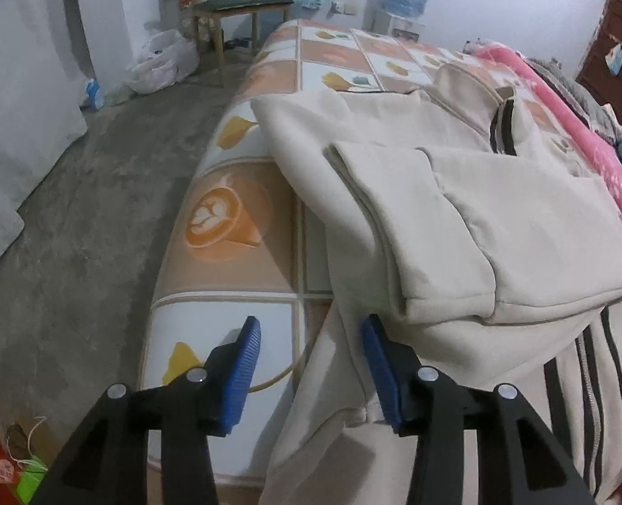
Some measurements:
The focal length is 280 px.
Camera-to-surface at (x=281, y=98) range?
15.1 cm
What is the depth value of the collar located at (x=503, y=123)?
22.5 cm
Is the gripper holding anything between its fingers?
No, its blue-tipped fingers are open with nothing gripped between them.
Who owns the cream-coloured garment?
Can't tell from the photo.
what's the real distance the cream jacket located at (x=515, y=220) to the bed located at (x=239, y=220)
19.3 cm
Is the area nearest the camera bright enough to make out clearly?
Yes, it's clearly visible.
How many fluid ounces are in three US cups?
24 fluid ounces
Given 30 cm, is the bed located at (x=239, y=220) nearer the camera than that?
Yes
